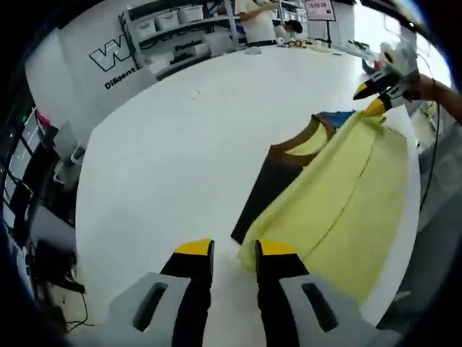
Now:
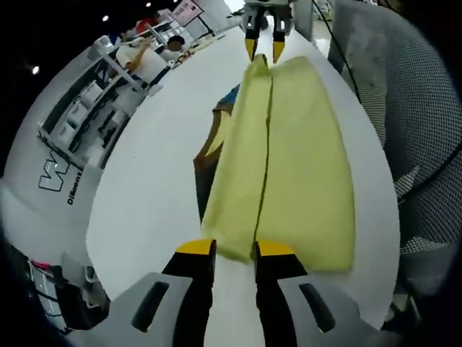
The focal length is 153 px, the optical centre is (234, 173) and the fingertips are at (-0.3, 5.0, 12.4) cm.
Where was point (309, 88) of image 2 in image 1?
[397, 172]
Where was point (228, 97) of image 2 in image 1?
[331, 116]
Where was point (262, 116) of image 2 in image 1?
[356, 166]
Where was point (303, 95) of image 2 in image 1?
[391, 174]
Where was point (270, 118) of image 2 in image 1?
[362, 173]
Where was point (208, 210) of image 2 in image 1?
[268, 212]
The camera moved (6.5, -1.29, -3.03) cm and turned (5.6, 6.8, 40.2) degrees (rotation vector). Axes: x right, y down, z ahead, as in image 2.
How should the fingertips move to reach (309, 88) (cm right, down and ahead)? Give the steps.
Match in image 1: (397, 172)
Lens distortion: too large to triangulate
Depth by eye ≈ 20.2 cm
Right of the camera ≈ 12.3 cm
Down from the camera ≈ -13.9 cm
Offset = (right, down, depth) - fingertips = (12.3, -13.9, 20.2) - (-0.3, 5.0, 12.4) = (12.6, -18.9, 7.8) cm
Between the fingers? no
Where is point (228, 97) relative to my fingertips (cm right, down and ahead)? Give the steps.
Match in image 1: (331, 116)
Lens distortion: too large to triangulate
Depth by eye ≈ 28.9 cm
Right of the camera ≈ -1.2 cm
Down from the camera ≈ -15.5 cm
Offset = (right, down, depth) - fingertips = (-1.2, -15.5, 28.9) - (-0.3, 5.0, 12.4) = (-0.9, -20.5, 16.5) cm
Between the fingers? no
